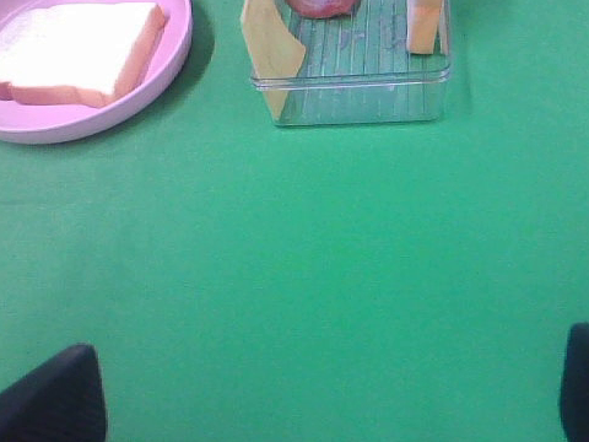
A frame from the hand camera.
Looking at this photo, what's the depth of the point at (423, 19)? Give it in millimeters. 435 mm
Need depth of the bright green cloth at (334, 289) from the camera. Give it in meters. 0.368 m
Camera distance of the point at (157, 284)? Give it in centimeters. 39.0 cm
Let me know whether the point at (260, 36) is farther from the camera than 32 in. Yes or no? no
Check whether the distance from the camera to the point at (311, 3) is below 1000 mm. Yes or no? yes
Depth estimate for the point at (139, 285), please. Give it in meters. 0.392 m
